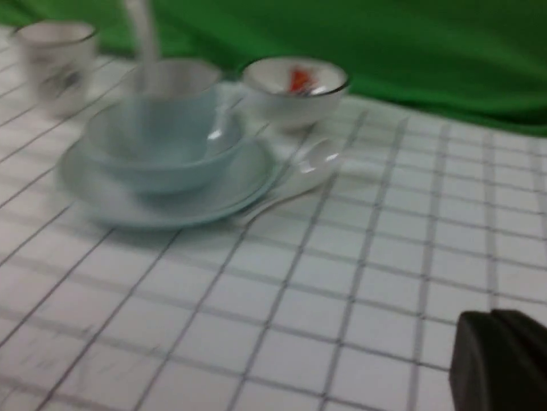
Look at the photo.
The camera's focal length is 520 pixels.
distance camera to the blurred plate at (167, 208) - 40.7 centimeters
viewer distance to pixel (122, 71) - 66.5 centimeters
